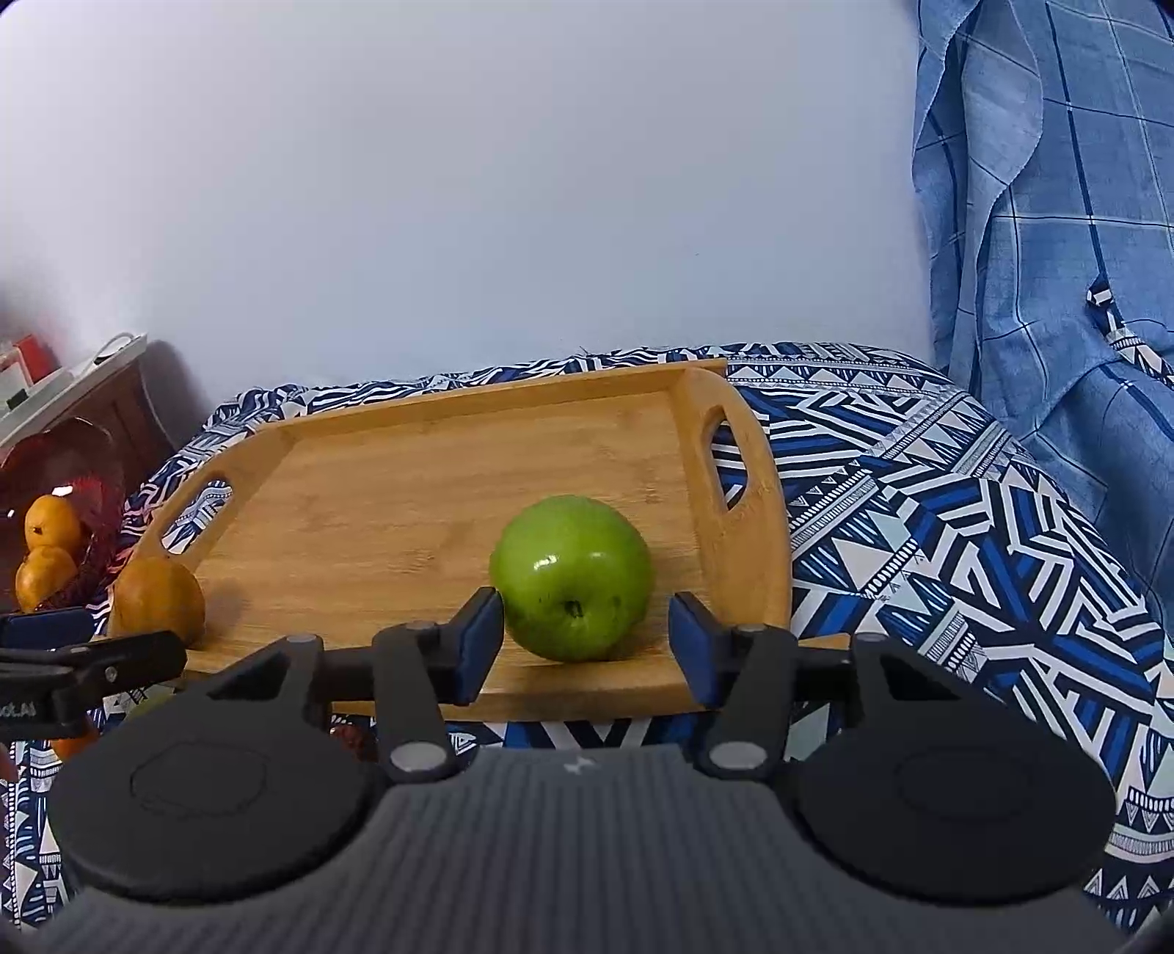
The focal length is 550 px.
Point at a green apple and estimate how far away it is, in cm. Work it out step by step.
Position in the image: (569, 564)
Edge pixels: (513, 636), (625, 519)
Size in pixels = √((625 − 513)² + (636 − 519)²) = 162 px
Physical size ≈ 4.5 cm
Depth = focal length × physical size / size in pixels = 550 × 4.5 / 162 = 15.3 cm
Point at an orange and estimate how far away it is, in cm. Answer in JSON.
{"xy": [156, 591], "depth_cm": 19.3}
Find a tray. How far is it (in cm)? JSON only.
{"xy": [356, 521], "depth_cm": 29.3}
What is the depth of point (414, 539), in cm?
27.1
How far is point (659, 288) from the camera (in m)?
0.51
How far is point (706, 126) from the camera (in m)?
0.42
